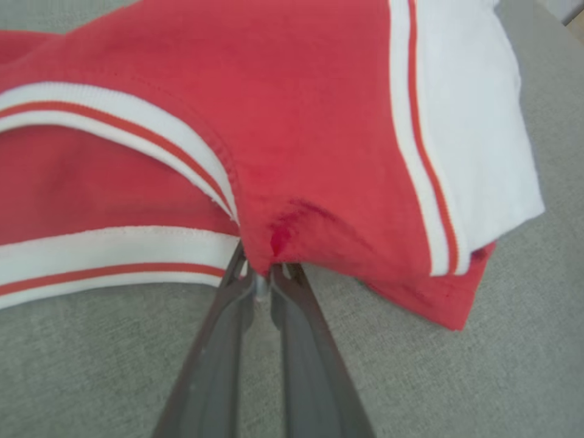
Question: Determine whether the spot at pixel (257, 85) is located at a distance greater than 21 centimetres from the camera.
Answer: no

